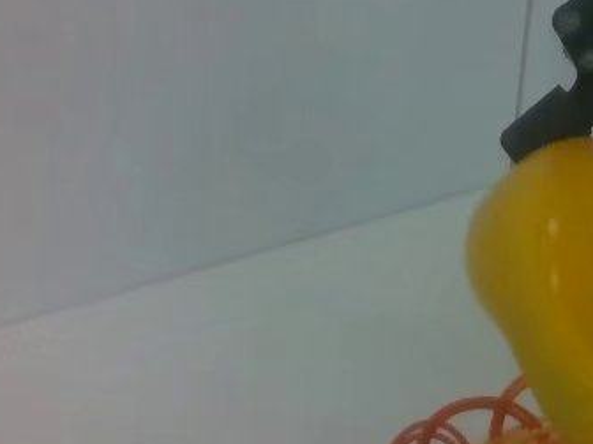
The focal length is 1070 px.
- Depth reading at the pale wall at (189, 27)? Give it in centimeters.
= 47.0
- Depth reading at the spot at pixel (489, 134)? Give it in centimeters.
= 63.6
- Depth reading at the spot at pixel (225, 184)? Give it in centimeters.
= 51.1
